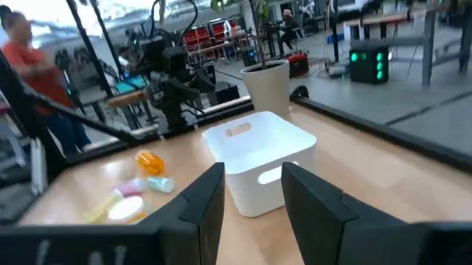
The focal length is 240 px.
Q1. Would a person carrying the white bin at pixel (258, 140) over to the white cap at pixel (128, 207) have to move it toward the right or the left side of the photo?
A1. left

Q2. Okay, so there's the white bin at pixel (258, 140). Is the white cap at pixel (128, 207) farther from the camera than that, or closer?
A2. closer

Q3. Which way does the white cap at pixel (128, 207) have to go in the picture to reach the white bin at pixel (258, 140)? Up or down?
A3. up

